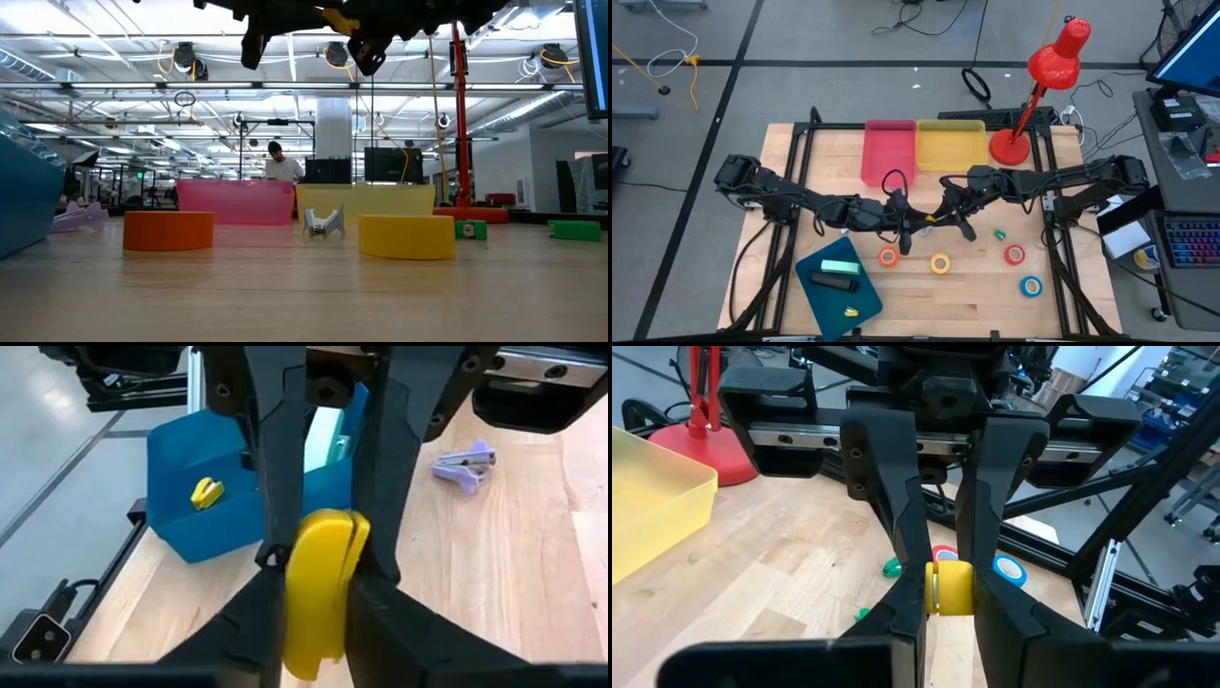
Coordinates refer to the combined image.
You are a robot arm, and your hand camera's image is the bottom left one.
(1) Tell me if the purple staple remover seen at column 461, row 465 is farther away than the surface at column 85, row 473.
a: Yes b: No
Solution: b
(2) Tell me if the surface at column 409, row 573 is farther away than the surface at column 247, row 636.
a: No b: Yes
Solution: b
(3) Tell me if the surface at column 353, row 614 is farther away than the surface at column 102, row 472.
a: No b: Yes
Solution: a
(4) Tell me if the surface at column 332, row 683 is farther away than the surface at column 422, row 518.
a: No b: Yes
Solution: a
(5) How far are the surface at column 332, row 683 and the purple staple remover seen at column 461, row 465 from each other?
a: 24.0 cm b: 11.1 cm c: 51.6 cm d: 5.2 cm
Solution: a
